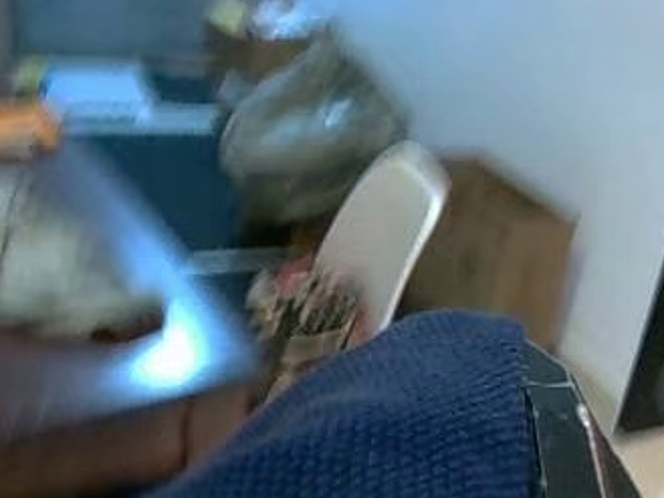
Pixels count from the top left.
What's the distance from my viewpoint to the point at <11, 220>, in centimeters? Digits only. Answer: 75.3
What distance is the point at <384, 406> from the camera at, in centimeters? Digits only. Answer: 7.8
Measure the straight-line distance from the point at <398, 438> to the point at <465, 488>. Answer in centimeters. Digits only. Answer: 0.8
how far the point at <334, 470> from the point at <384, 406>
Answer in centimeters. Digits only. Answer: 1.1
